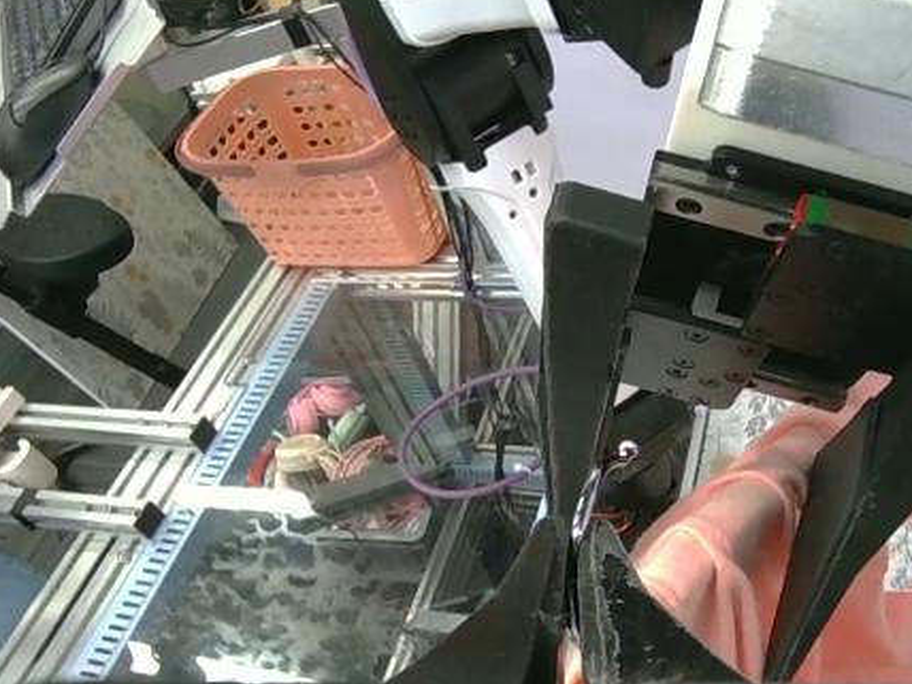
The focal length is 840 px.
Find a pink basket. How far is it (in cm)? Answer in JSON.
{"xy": [305, 177], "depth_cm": 87.5}
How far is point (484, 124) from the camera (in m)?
0.487
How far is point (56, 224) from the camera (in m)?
1.617
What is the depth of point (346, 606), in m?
0.713
